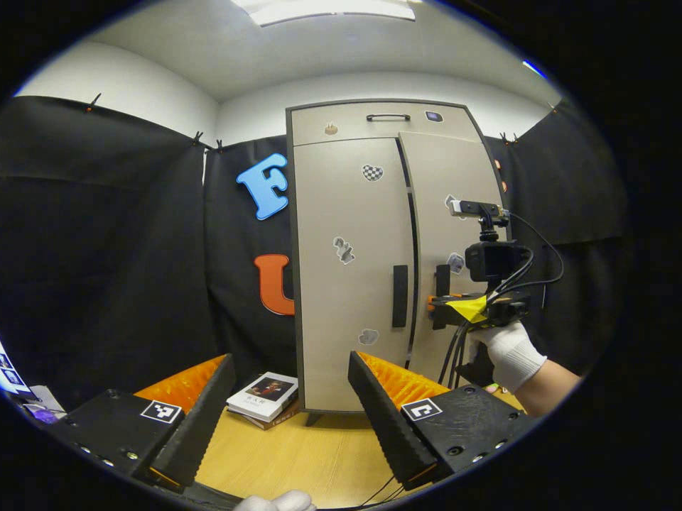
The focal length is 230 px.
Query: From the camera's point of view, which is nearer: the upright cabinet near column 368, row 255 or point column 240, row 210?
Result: The upright cabinet near column 368, row 255
